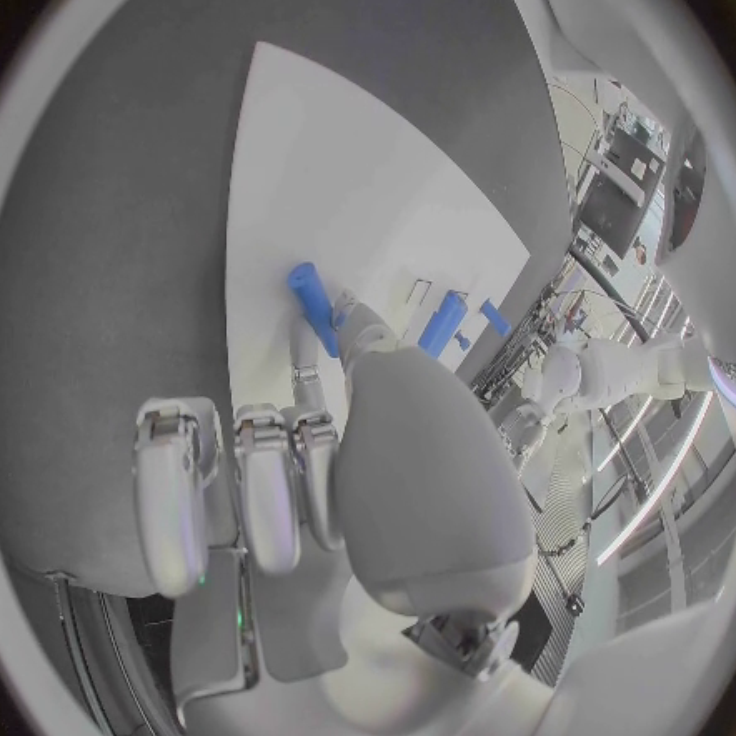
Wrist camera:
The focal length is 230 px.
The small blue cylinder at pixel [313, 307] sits 11.1 cm from the camera.
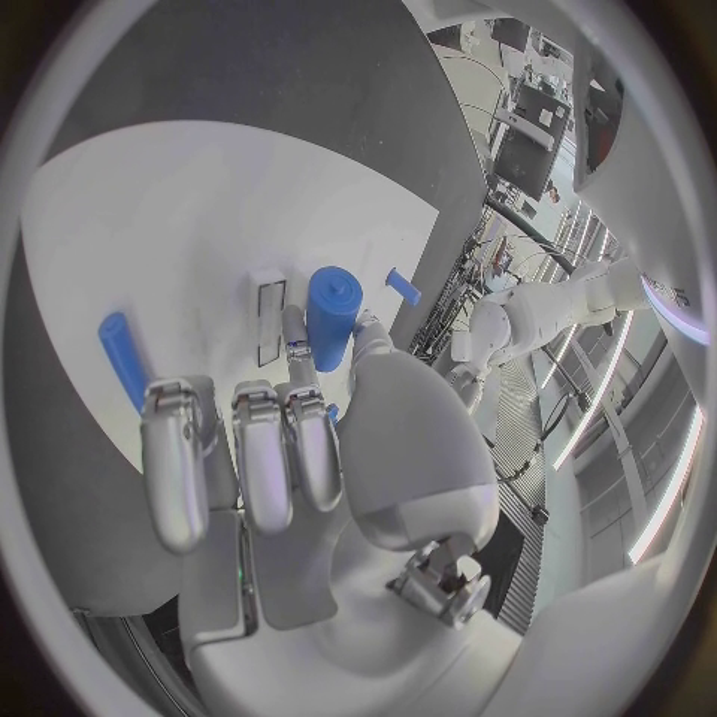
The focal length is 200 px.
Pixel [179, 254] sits 6.9 cm from the camera.
